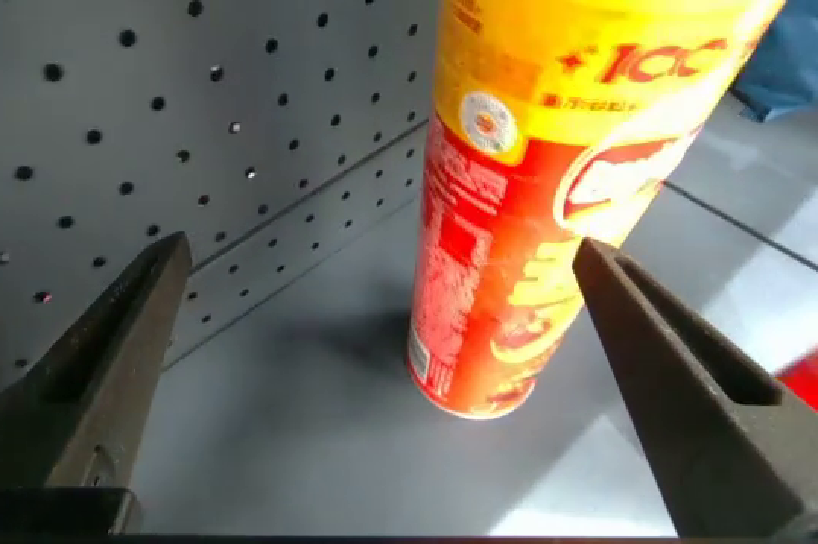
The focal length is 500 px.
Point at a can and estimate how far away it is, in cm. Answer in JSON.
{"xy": [581, 82], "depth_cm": 9.8}
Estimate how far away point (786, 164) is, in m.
0.331
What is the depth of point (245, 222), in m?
0.239
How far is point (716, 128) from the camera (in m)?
0.354
